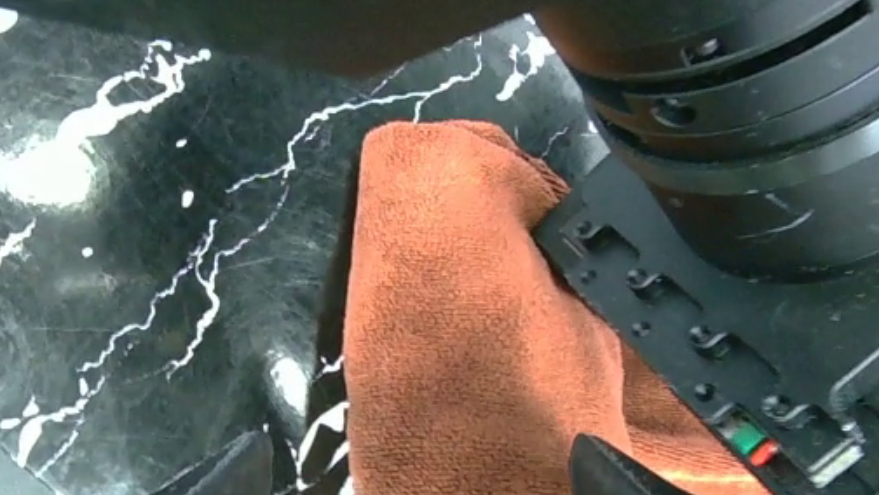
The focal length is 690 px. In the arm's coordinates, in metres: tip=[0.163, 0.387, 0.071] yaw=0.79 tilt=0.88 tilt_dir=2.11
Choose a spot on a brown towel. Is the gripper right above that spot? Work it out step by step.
Brown towel: pixel (480, 366)
Spot straight below the gripper: (408, 433)
Offset right in the image ≈ 0.017 m
Offset up in the image ≈ 0.014 m
Image right, in the arm's axes = (cos(yaw), sin(yaw)) = (cos(0.79), sin(0.79)) = (0.704, 0.710)
Image up, in the arm's axes = (-sin(yaw), cos(yaw)) = (-0.710, 0.704)
Move = offset right × image right + offset up × image up = 0.017 × (0.704, 0.710) + 0.014 × (-0.710, 0.704) = (0.002, 0.022) m
Target = tip + move = (0.163, 0.387) + (0.002, 0.022) = (0.165, 0.409) m
Length of the move = √(0.002² + 0.022²) = 0.022 m
Lined up (within 0.02 m)? 0.022 ≥ 0.02, so no
